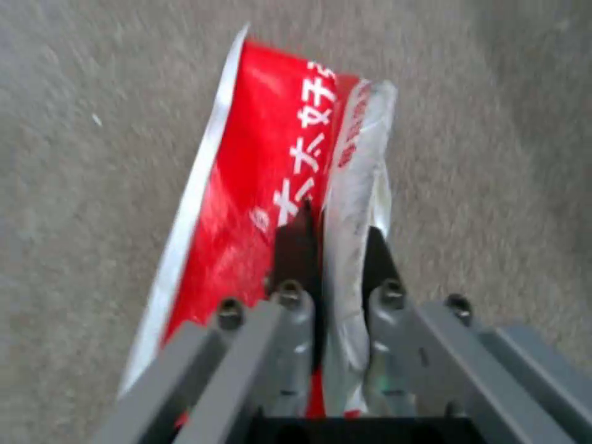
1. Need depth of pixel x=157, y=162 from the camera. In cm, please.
15.2 cm
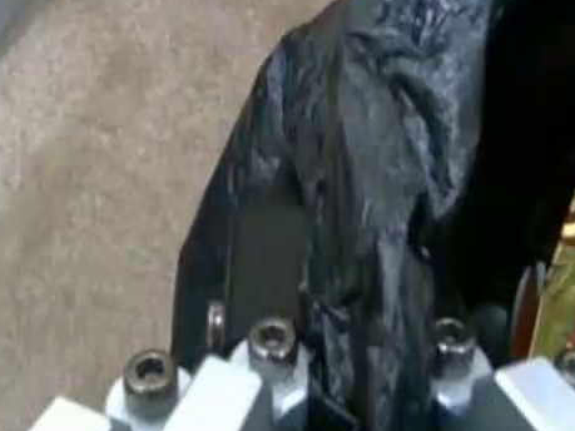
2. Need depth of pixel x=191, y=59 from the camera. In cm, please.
59.7 cm
